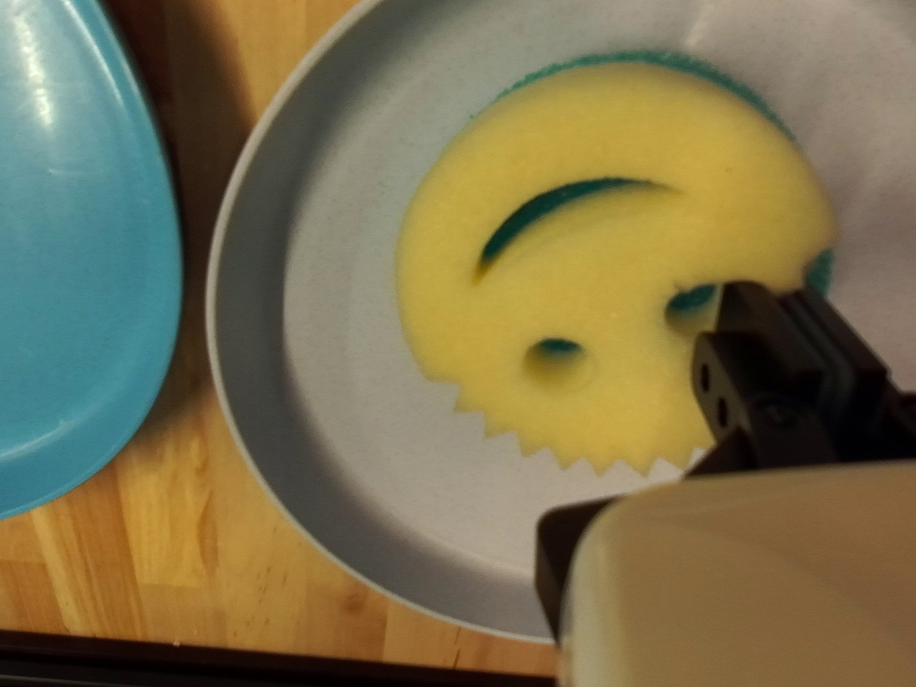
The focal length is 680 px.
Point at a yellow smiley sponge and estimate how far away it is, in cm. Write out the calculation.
Pixel: (623, 191)
Endpoints: (491, 434), (711, 78)
Apparent size = sqrt((711 - 491)^2 + (434 - 78)^2) = 418 px
True size: about 9.5 cm
Distance = focal length * true size / apparent size = 680 * 9.5 / 418 = 15.5 cm
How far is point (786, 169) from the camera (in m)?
0.136
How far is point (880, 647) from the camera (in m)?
0.060
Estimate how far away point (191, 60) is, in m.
0.176
